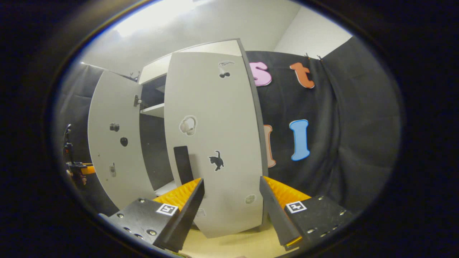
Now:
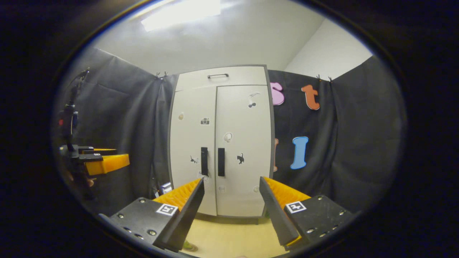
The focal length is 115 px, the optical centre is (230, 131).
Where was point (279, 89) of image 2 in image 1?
[264, 68]
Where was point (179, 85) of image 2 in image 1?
[143, 77]
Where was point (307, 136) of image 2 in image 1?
[306, 118]
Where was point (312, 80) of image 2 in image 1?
[300, 58]
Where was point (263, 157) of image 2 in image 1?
[250, 151]
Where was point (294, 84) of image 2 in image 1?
[280, 63]
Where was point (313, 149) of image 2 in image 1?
[315, 134]
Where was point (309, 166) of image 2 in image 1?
[313, 154]
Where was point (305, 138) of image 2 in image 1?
[304, 121]
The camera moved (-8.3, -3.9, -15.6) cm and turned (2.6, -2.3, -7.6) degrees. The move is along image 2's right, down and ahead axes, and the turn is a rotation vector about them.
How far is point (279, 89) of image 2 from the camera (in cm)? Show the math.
In image 1: (264, 68)
Lens distortion: too large to triangulate
Depth by eye ≈ 86.1 cm
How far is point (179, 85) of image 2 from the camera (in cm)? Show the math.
In image 1: (143, 77)
Lens distortion: too large to triangulate
Depth by eye ≈ 57.8 cm
